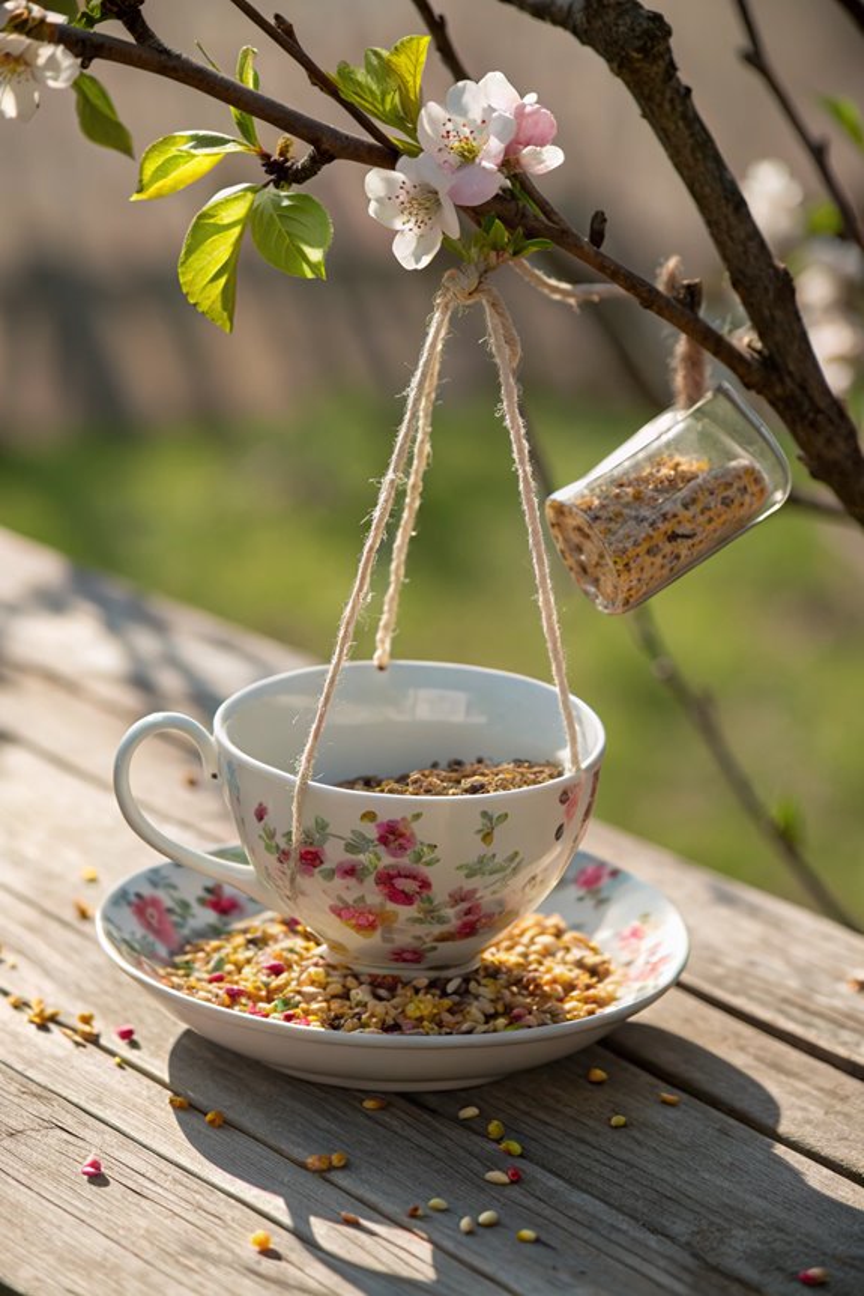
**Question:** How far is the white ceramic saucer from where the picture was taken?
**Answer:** Seen from the camera, the white ceramic saucer lies at a depth of 24.0 inches.

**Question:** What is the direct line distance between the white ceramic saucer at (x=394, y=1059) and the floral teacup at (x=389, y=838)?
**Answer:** Between the white ceramic saucer at (x=394, y=1059) and the floral teacup at (x=389, y=838), the distance is 2.1 inches.

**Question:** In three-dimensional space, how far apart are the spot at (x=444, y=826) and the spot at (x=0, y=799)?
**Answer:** The spot at (x=444, y=826) and the spot at (x=0, y=799) are 8.5 inches apart.

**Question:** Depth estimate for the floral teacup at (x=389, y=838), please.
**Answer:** The floral teacup at (x=389, y=838) lies at roughly 24.0 inches from the camera.

